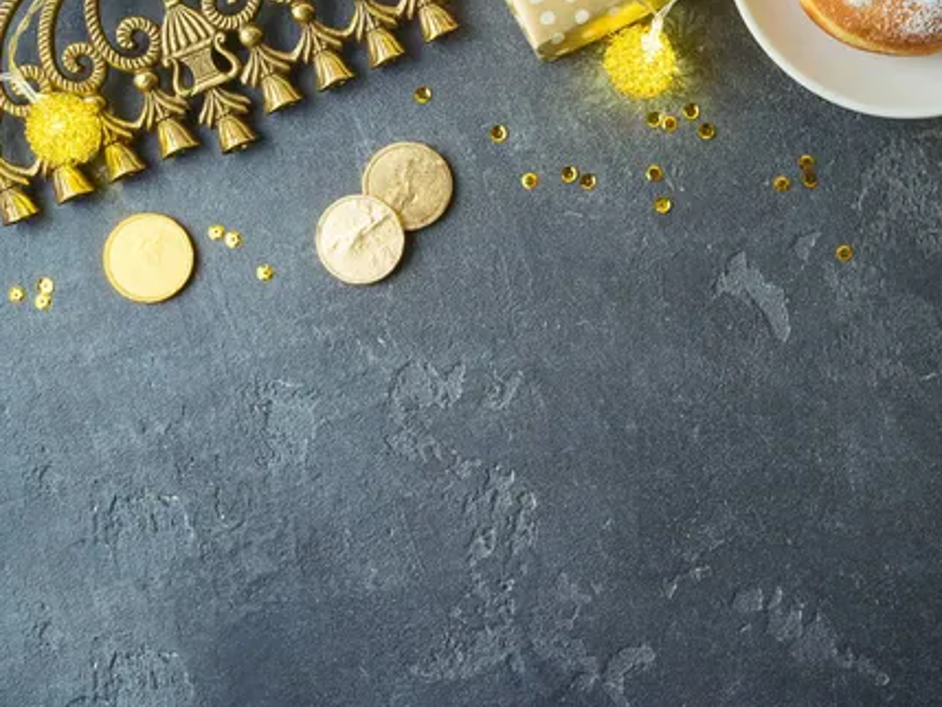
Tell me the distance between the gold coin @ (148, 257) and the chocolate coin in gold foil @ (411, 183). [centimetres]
10.4 centimetres

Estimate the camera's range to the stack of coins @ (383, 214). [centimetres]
69.8 centimetres

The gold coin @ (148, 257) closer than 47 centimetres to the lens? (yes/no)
no

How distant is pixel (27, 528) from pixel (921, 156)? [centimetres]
36.9 centimetres

